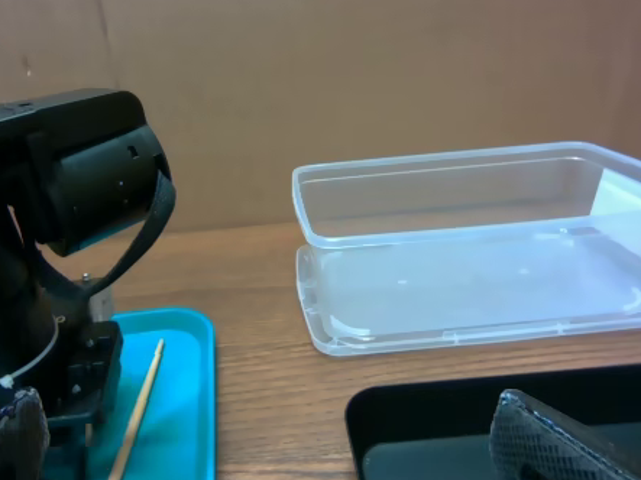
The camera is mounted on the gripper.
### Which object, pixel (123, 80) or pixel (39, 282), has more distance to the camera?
Pixel (123, 80).

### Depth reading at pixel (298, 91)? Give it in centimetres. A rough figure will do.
58 centimetres.

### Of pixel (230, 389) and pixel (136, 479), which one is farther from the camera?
Pixel (230, 389).

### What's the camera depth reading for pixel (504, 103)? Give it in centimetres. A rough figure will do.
62 centimetres.

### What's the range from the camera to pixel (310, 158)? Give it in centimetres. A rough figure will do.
62 centimetres.

